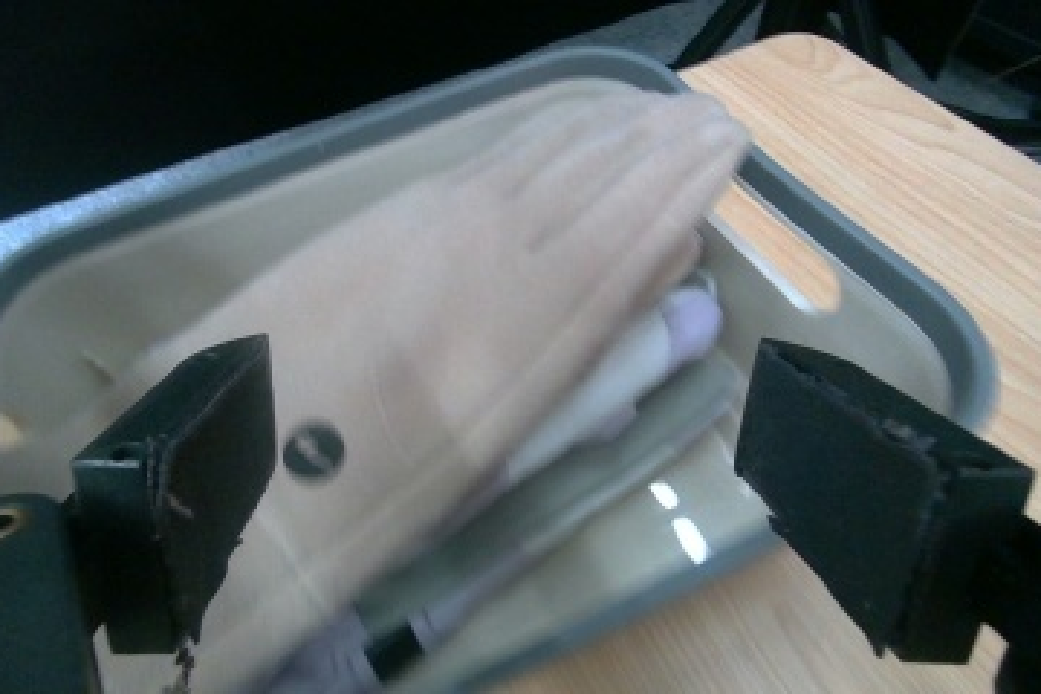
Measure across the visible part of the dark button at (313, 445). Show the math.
Physical size: about 1.3 cm
Edges: (313, 423), (313, 478)
Size in pixels = 478 - 423 = 55 px
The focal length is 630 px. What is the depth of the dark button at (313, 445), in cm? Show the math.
Depth = focal length * physical size / size in pixels = 630 * 1.3 / 55 = 14.9 cm
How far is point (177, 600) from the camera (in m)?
0.067
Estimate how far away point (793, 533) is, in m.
0.083
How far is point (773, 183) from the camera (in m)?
0.201
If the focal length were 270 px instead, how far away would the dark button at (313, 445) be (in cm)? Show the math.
Depth = focal length * physical size / size in pixels = 270 * 1.3 / 55 = 6.4 cm
